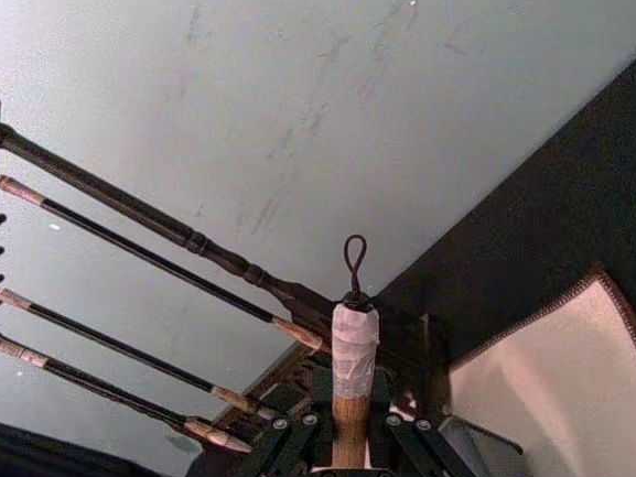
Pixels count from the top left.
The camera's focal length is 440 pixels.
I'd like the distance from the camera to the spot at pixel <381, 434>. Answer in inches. 5.7 inches.
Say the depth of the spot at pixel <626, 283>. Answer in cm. 22.5 centimeters.
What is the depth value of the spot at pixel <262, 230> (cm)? 47.5 centimeters.
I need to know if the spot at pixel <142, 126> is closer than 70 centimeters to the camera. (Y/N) Y.
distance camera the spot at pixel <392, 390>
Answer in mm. 285 millimeters.
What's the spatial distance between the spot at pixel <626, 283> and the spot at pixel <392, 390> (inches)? 5.9 inches.
